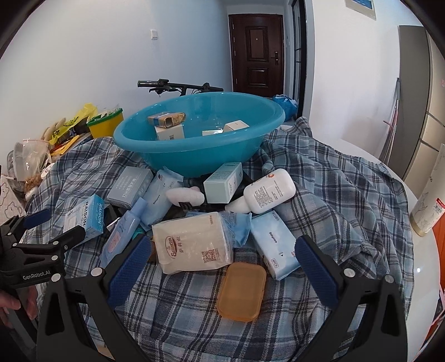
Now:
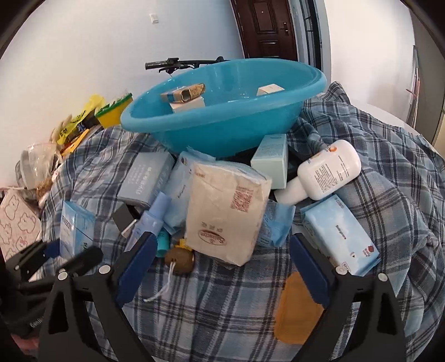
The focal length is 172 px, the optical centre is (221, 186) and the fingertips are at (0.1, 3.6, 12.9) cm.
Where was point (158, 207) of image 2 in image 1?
[137, 208]
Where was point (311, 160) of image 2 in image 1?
[254, 183]
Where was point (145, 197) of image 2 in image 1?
[129, 200]
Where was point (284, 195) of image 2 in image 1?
[231, 208]
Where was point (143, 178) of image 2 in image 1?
[128, 186]
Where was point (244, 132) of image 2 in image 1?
[209, 160]
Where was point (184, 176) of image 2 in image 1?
[159, 188]
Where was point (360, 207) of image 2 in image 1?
[294, 221]
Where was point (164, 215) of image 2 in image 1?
[141, 214]
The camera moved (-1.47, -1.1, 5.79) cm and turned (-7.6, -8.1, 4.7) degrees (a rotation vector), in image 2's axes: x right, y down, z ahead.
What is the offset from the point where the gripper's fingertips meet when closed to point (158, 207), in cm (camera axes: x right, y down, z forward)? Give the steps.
Same point in image 1: (137, 208)
Lens distortion: too large to triangulate
Estimated depth ≈ 15.2 cm
Right of the camera ≈ -5.9 cm
Down from the camera ≈ 2.0 cm
Offset = (right, down, depth) − fingertips = (-5.9, 2.0, 15.2) − (0.1, 3.6, 12.9) = (-6.0, -1.6, 2.3) cm
Between the fingers? no
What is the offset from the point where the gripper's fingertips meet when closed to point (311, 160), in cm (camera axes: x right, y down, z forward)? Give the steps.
Same point in image 1: (254, 183)
Lens distortion: too large to triangulate
Estimated depth ≈ 13.8 cm
Right of the camera ≈ 8.1 cm
Down from the camera ≈ -2.3 cm
Offset = (right, down, depth) − fingertips = (8.1, -2.3, 13.8) − (0.1, 3.6, 12.9) = (8.0, -5.9, 0.9) cm
Between the fingers? no
